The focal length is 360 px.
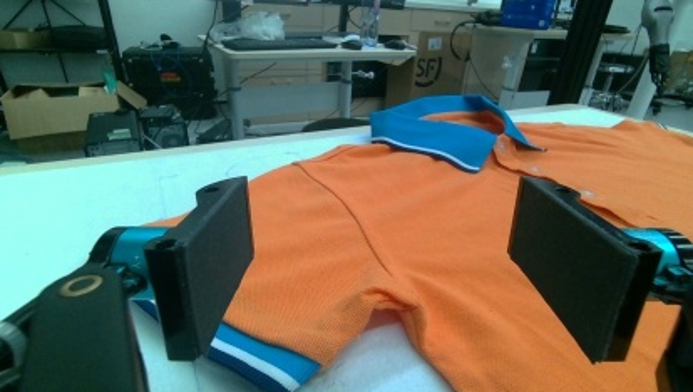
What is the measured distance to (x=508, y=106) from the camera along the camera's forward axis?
219.9 centimetres

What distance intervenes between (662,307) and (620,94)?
3534mm

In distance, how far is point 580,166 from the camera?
14.13 inches

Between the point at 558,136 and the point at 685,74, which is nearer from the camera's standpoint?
the point at 558,136

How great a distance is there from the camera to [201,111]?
8.150 feet

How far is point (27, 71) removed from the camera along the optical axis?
2.191m

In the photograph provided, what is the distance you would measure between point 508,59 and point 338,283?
2.597 metres

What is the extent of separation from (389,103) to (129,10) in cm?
182.7

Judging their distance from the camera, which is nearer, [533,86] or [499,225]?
[499,225]

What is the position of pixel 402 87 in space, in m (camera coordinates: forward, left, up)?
(2.629, -0.407, 0.783)

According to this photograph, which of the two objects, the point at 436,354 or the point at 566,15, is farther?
the point at 566,15

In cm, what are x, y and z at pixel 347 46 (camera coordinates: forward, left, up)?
(164.2, -0.4, 67.9)

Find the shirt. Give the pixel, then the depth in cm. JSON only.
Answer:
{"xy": [397, 238], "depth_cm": 23.6}

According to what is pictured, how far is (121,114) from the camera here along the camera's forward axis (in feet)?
5.001

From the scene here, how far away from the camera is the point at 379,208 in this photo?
0.883ft

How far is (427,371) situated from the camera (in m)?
0.151

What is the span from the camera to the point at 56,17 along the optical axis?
2237 mm

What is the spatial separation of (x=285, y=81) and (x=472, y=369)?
2.206 metres
